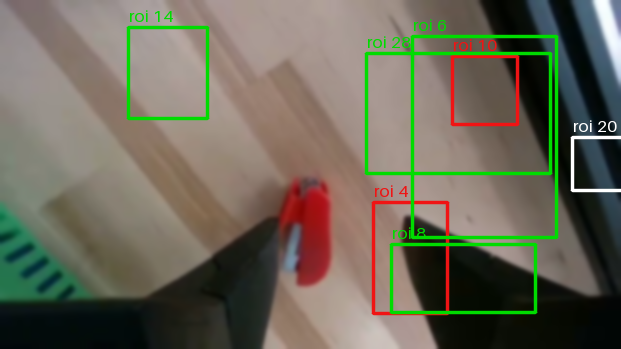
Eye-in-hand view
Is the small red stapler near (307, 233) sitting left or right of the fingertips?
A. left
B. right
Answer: A.
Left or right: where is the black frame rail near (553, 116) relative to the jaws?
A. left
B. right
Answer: B.
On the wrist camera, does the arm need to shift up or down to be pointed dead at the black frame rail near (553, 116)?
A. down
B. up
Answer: B.
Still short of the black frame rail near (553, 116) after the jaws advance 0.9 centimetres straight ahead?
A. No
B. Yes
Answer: B.
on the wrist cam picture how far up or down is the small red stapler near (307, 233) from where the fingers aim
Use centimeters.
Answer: down by 0.1 centimetres
